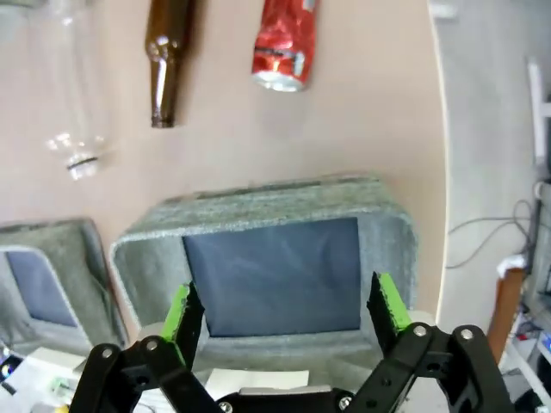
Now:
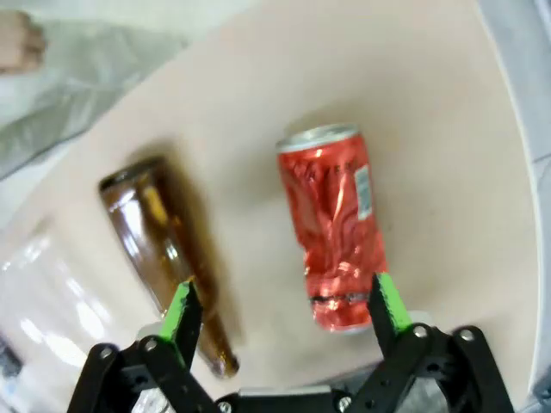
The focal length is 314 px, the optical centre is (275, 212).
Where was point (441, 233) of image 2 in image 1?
[360, 75]
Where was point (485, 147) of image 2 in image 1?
[403, 33]
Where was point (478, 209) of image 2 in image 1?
[391, 71]
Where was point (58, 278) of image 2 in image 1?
[72, 44]
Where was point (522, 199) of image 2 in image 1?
[429, 81]
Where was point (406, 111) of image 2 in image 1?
out of view
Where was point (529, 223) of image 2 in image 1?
[435, 105]
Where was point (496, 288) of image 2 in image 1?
[401, 151]
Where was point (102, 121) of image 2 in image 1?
out of view
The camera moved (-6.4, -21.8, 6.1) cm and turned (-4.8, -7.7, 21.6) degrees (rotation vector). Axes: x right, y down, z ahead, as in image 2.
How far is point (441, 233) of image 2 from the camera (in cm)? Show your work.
Match in image 1: (360, 75)
Lens distortion: too large to triangulate
Estimated depth ~ 22.0 cm
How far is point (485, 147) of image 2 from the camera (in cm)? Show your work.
Match in image 1: (403, 33)
Lens distortion: too large to triangulate
Estimated depth ~ 19.1 cm
